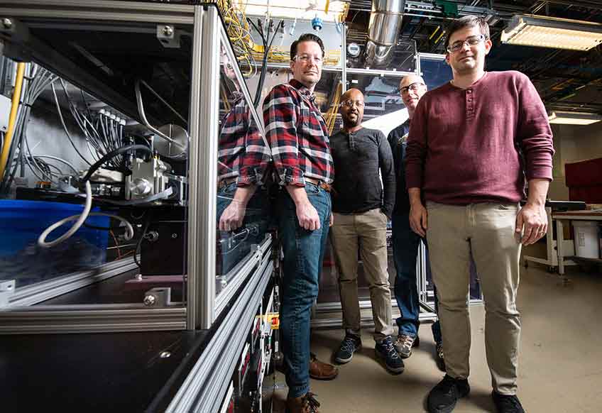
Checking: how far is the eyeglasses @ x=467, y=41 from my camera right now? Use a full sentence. The eyeglasses @ x=467, y=41 lies at roughly 121.9 cm from the camera.
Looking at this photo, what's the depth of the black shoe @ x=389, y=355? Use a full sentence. Along the camera's viewing axis, the black shoe @ x=389, y=355 is 152.7 cm out.
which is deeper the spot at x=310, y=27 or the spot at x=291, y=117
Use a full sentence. Between the spot at x=310, y=27 and the spot at x=291, y=117, the more distant from the lens is the spot at x=310, y=27.
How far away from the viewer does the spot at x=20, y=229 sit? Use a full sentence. The z-distance from the camera to the spot at x=20, y=229 is 84.2 cm.
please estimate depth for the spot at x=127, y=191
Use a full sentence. Along the camera's viewing axis, the spot at x=127, y=191 is 76.1 cm out.
